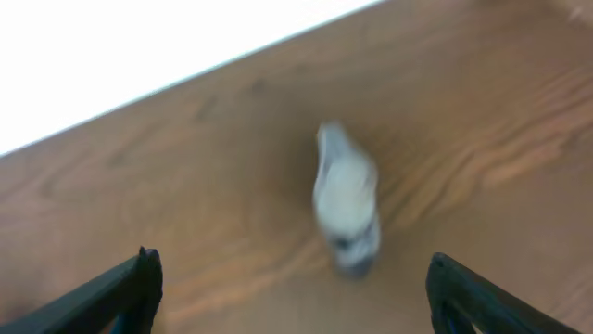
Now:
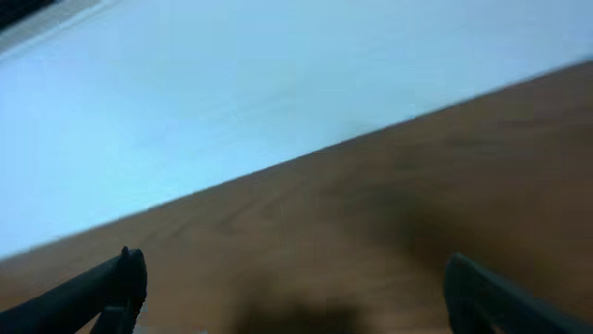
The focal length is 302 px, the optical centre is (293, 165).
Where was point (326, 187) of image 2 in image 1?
[125, 150]
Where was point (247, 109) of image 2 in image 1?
out of view
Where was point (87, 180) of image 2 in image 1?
out of view
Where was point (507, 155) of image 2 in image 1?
[308, 102]
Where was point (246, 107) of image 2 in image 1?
out of view
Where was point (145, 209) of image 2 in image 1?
out of view
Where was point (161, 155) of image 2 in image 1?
out of view
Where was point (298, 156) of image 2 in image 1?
[95, 113]
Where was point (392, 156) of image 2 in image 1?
[200, 108]
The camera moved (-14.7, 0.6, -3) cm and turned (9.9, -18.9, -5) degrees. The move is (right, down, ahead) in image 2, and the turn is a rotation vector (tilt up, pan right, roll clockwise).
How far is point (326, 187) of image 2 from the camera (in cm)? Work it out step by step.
Same point in image 1: (125, 150)
Lens distortion: small
With the camera's turn undone = (125, 150) rotated by (-9.9, 18.9, 5) degrees = (238, 193)
Disparity in x = 238 - 326 = -88 px
Pixels from centre = 238 - 293 = -55 px
Depth = (focal length · move right - pixels from centre · move ahead) / disparity = (302 · (-14.7) - (-55) · (-3)) / (-88) = (-4439.4 - 165) / (-88) = -4604.4 / (-88) = 52.3 cm
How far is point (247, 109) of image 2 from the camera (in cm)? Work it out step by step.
Same point in image 1: out of view, so can't triangulate
Depth ≈ 48.9 cm
